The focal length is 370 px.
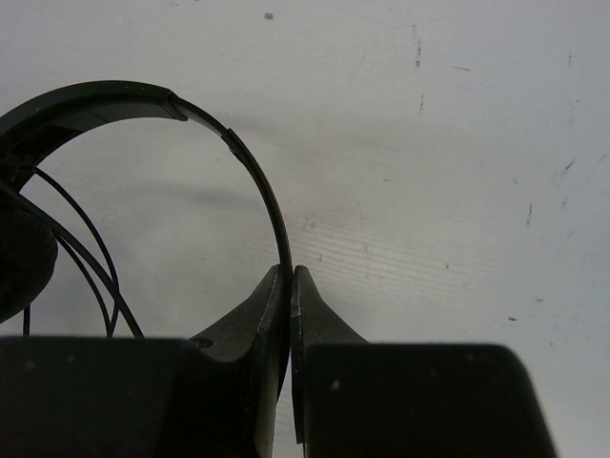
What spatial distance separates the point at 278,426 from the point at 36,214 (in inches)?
5.69

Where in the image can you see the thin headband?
[250, 167]

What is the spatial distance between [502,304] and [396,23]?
209 millimetres

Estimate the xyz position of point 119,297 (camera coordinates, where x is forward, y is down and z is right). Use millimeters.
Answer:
(225, 38, -113)

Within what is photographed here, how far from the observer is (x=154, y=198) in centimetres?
25.4

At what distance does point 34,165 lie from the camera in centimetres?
14.5

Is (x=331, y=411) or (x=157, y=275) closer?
(x=331, y=411)

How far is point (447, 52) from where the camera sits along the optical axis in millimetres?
263

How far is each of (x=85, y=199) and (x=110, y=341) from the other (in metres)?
0.261

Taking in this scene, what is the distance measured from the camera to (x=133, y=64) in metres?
0.269

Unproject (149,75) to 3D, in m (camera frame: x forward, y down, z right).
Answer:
(0.267, -0.115, -0.113)

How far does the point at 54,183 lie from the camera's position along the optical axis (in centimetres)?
25.5

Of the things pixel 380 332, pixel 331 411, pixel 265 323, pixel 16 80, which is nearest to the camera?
pixel 331 411

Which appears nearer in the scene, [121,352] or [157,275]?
[121,352]

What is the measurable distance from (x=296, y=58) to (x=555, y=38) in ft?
0.604

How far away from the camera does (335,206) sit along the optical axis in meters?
0.249

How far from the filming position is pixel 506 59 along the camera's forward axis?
261 mm

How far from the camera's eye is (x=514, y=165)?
0.250 metres
